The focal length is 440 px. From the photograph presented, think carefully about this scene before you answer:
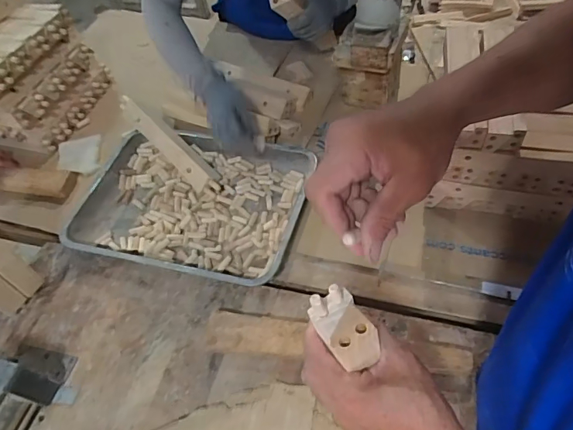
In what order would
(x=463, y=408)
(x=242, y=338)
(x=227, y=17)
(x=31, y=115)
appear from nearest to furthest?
(x=463, y=408) < (x=242, y=338) < (x=31, y=115) < (x=227, y=17)

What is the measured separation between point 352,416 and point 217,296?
39.3 cm

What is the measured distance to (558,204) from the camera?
0.67 meters

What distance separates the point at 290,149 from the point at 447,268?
357 millimetres

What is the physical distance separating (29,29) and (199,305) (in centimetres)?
64.8

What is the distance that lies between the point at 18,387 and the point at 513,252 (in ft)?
2.41

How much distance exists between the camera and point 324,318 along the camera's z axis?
381mm

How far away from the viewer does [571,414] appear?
0.29 metres

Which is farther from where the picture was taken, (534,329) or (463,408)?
(463,408)

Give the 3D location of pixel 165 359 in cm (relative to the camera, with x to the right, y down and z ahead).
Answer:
(-17.5, 21.1, 66.1)

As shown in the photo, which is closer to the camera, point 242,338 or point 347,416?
point 347,416

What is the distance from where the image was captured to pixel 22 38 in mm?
898

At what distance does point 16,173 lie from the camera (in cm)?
89.7

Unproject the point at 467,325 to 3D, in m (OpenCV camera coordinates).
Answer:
(0.277, 0.169, 0.650)

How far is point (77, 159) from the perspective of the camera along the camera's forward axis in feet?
3.13

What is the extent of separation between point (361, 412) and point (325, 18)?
754 millimetres

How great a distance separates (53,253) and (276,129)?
449mm

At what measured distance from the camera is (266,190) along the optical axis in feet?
2.72

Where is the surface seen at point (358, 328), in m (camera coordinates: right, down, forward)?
(0.064, 0.099, 0.379)

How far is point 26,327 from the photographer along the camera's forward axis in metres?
0.72

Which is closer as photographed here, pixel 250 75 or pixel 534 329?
pixel 534 329

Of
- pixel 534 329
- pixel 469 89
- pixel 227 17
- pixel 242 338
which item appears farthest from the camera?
pixel 227 17

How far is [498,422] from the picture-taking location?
41.6cm
